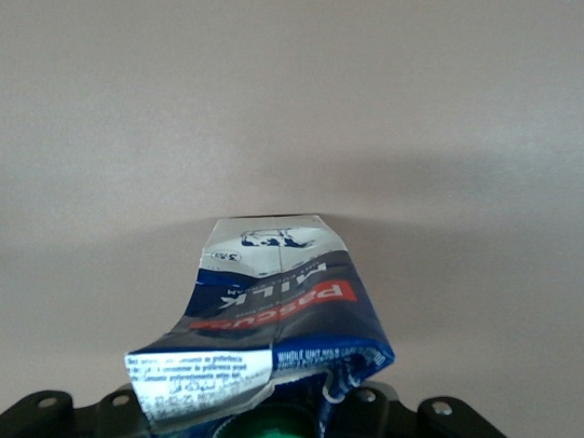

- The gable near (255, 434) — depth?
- That's 10.4 cm.
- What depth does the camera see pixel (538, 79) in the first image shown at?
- Somewhere near 29.8 cm.
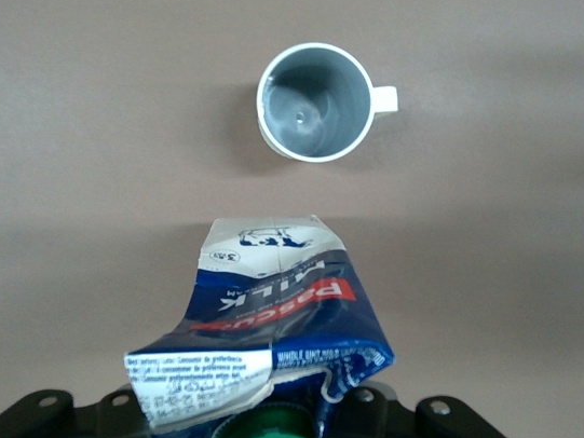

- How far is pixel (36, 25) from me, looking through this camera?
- Roughly 34.7 cm from the viewpoint.
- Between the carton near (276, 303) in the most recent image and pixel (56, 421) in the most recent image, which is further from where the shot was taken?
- The carton near (276, 303) in the most recent image.
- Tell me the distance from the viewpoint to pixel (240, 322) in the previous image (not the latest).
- It's roughly 12.3 cm from the lens.
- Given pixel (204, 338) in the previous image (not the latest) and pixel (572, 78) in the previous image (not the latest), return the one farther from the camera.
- Pixel (572, 78) in the previous image (not the latest) is further.
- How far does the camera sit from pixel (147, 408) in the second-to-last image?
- Maybe 10.1 cm.
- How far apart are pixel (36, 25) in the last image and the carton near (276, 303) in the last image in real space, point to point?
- They're about 34.8 cm apart.
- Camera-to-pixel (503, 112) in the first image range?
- About 30.0 cm.
